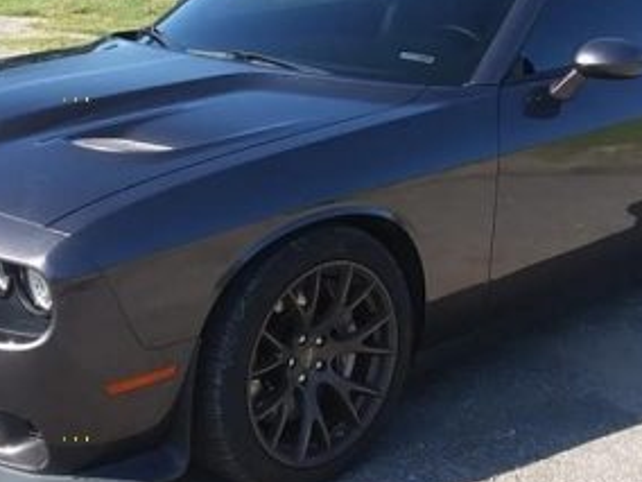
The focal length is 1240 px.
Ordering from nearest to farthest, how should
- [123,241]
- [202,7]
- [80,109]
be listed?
[123,241], [80,109], [202,7]

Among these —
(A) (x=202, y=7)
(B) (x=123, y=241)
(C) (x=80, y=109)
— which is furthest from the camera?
(A) (x=202, y=7)

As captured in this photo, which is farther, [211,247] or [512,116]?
[512,116]

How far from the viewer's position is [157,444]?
314cm

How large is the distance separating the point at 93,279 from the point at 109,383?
265 mm

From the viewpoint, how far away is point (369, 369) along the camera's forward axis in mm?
3559

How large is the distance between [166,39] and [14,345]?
1905mm

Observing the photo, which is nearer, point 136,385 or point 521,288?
point 136,385

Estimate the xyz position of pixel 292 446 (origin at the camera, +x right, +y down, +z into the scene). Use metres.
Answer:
(-0.08, 0.56, 3.39)

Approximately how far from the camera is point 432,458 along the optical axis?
3.66 m

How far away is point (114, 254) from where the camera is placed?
114 inches

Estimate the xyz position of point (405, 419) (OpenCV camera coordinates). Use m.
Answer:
(0.26, 0.56, 3.89)

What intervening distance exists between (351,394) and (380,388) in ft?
0.35

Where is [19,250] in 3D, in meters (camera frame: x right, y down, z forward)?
(-0.70, 0.02, 2.87)

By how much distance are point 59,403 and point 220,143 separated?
83 cm

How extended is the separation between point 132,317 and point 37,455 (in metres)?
0.42

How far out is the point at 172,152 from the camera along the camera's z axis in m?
3.25

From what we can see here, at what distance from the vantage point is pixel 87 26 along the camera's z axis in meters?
11.9

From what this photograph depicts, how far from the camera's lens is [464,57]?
391cm

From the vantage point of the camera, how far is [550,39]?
160 inches

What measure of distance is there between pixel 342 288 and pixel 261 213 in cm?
37

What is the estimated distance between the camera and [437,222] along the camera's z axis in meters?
3.63
